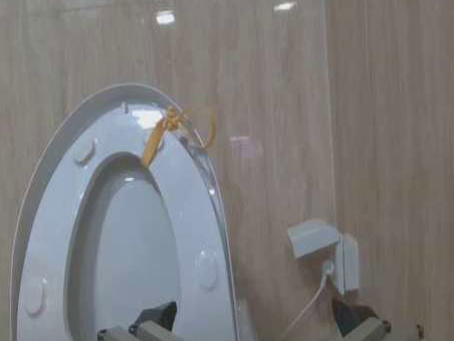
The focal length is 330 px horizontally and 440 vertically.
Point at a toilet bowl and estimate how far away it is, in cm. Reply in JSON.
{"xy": [118, 238], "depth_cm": 62.3}
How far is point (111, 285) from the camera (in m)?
0.616
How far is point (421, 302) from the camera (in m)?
0.556
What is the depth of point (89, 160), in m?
0.601
